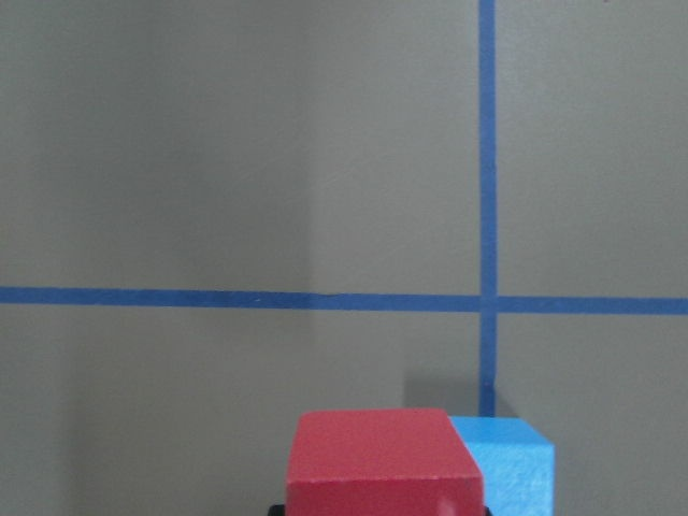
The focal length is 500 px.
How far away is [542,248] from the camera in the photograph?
0.298 m

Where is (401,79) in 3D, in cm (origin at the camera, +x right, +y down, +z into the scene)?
(3.5, -11.0, 30.2)

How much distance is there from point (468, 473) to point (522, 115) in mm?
236

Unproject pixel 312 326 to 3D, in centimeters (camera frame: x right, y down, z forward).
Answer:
(-1.9, 4.0, 29.8)

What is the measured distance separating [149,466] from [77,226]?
14.9cm

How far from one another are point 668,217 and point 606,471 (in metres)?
0.155

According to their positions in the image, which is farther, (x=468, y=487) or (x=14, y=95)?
(x=14, y=95)

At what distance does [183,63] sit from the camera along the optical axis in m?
0.303

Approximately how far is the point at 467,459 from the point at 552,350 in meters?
0.183

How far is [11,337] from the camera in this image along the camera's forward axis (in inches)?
11.73

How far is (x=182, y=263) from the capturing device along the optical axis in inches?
11.77

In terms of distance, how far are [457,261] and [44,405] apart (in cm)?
26.1

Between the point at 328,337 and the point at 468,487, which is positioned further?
the point at 328,337

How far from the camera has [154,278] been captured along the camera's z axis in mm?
299

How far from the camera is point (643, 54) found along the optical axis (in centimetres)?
30.2

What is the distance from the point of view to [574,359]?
0.970 feet

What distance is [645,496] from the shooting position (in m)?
0.292

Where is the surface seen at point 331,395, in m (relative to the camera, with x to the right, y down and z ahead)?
(-0.007, 0.080, 0.296)

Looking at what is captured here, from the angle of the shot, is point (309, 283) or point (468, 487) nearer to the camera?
point (468, 487)

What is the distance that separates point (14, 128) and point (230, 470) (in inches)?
9.61

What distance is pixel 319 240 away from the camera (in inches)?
11.78
